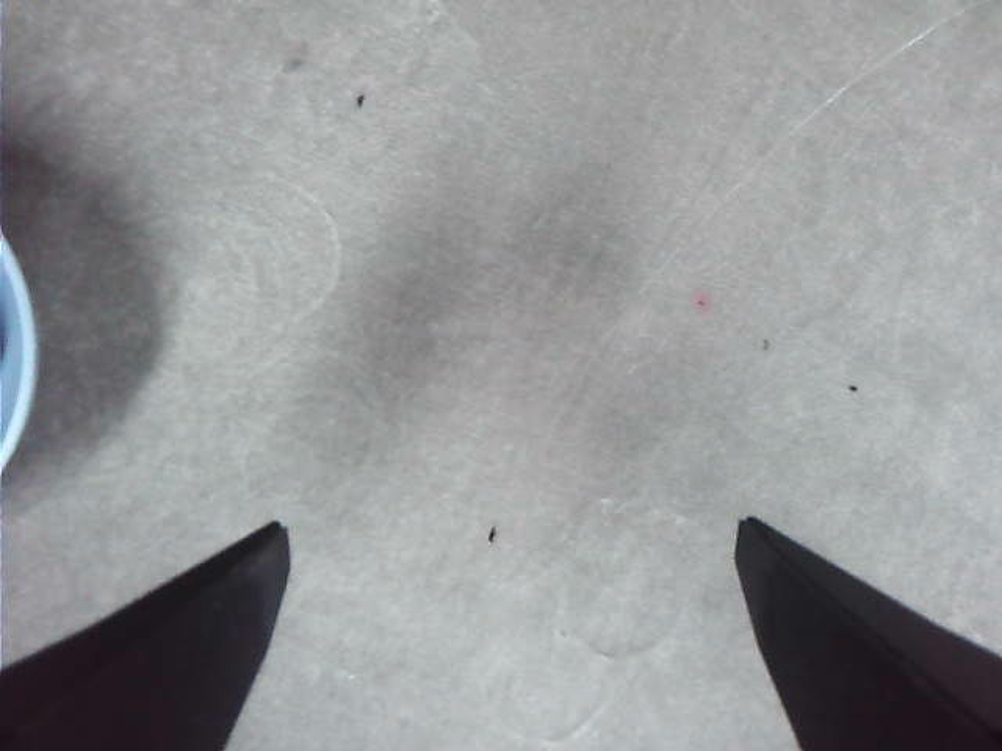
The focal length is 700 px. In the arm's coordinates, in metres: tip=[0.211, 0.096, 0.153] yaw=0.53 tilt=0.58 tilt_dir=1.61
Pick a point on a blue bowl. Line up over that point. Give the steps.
Blue bowl: pixel (19, 355)
Going straight down, the gripper lands at: (399, 501)
Error right in the image ~ -0.102 m
Error up in the image ~ 0.038 m
Image right, in the arm's axes = (cos(yaw), sin(yaw)) = (cos(0.53), sin(0.53)) = (0.863, 0.506)
Image up, in the arm's axes = (-sin(yaw), cos(yaw)) = (-0.506, 0.863)
Move = error right * image right + error up * image up = -0.102 * (0.863, 0.506) + 0.038 * (-0.506, 0.863) = (-0.107, -0.019) m
New position = tip + move = (0.211, 0.096) + (-0.107, -0.019) = (0.104, 0.077) m
Length of the move = sqrt((-0.107)**2 + (-0.019)**2) = 0.109 m
Lined up to begin with (within 0.02 m)? 0.109 >= 0.02, so no
